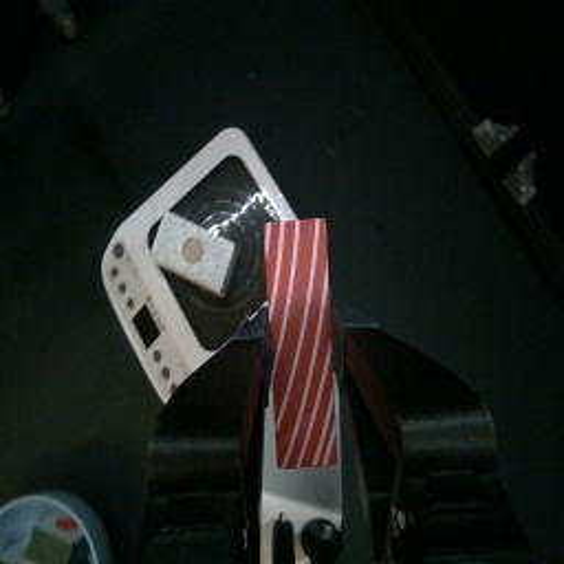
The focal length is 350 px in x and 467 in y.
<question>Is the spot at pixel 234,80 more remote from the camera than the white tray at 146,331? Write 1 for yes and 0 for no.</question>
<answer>1</answer>
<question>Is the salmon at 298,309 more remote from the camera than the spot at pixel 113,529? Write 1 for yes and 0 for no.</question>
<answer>0</answer>
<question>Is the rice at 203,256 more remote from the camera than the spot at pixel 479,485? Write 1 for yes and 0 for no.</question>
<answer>1</answer>
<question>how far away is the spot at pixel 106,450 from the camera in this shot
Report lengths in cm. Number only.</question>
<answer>32.2</answer>
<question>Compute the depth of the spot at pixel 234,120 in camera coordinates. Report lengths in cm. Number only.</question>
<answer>38.1</answer>
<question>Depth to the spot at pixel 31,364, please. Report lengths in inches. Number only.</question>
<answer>13.4</answer>
